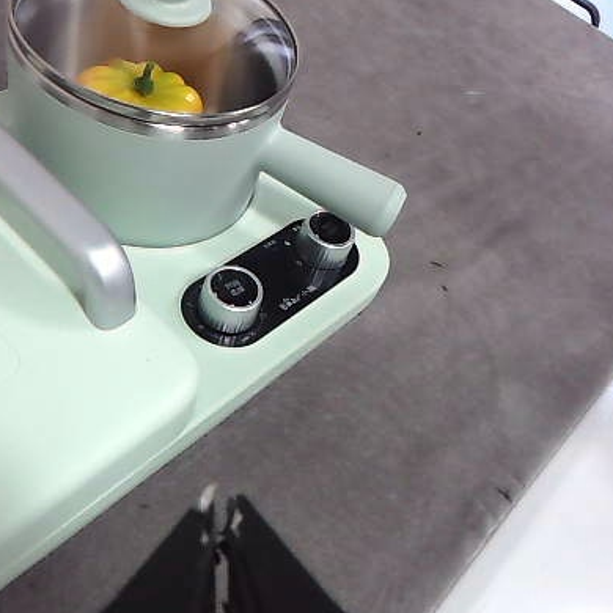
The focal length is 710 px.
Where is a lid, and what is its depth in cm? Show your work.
Position in the image: (175, 49)
Opposite edges: (14, 52), (296, 52)
Apparent size = 296 - 14 = 282 px
Actual size ≈ 15.1 cm
Distance from the camera = focal length × actual size / apparent size = 710 × 15.1 / 282 = 38.0 cm
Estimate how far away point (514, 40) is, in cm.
77.4
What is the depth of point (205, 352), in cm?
37.4
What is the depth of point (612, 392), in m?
0.500
